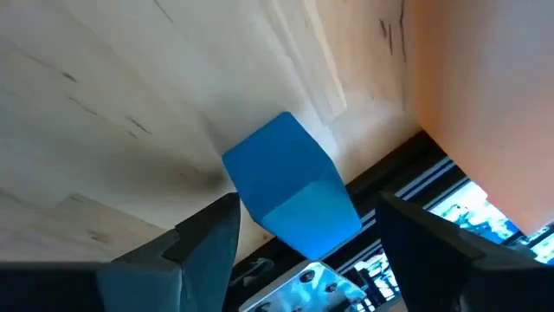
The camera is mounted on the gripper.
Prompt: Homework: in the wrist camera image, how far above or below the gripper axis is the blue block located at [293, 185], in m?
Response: 0.018 metres up.

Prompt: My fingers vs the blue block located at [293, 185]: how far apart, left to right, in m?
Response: 0.006 metres to the left.

